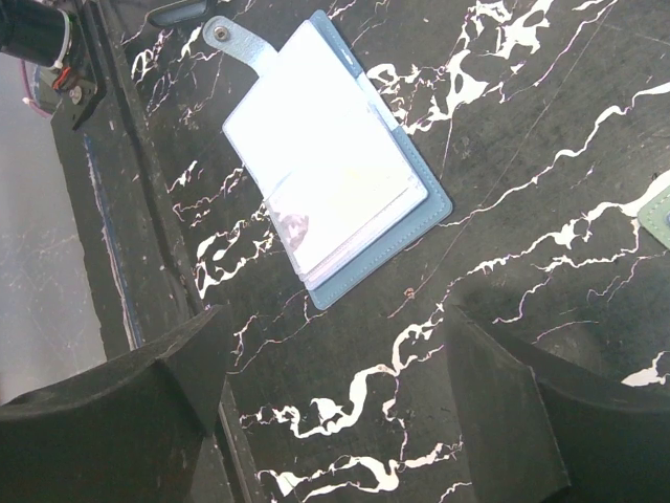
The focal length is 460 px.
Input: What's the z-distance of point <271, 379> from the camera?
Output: approx. 303mm
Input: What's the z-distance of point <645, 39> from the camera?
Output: approx. 182mm
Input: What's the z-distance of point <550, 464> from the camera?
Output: approx. 73mm
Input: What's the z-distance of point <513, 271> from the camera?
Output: approx. 210mm
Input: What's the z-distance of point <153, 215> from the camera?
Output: approx. 402mm
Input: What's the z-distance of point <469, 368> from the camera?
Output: approx. 118mm
